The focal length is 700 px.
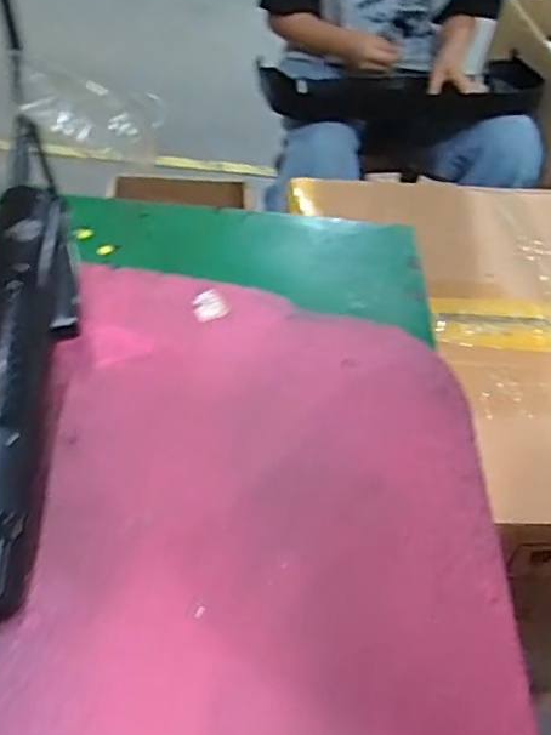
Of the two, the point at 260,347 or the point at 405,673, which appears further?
the point at 260,347

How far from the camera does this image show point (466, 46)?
4.010 ft

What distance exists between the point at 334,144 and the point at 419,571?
0.967 m

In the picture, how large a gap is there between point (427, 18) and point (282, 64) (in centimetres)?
26.5

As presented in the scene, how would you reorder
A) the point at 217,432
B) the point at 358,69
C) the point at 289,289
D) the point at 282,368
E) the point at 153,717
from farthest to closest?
the point at 358,69
the point at 289,289
the point at 282,368
the point at 217,432
the point at 153,717

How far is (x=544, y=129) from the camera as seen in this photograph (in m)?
1.160

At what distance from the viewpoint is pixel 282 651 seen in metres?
0.255

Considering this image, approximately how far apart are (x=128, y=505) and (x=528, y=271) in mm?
678

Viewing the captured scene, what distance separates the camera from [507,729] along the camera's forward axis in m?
0.245

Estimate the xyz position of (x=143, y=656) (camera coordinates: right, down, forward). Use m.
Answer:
(-0.047, 0.102, 0.249)

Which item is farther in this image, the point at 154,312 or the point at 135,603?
the point at 154,312

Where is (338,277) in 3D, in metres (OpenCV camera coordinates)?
(0.036, -0.053, 0.412)

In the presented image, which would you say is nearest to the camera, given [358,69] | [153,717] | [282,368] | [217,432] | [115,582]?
[153,717]

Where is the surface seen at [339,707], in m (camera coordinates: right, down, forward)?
(0.021, 0.116, 0.244)

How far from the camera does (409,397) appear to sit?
1.128 ft

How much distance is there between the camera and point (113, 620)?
25.5 centimetres

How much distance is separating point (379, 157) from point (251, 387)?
1071mm

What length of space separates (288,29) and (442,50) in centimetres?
27.1

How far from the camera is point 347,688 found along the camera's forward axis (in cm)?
24.9

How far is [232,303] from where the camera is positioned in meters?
0.372

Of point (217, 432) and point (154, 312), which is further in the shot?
point (154, 312)

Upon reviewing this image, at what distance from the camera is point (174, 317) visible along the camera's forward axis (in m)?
0.362

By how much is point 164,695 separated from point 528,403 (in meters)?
0.535
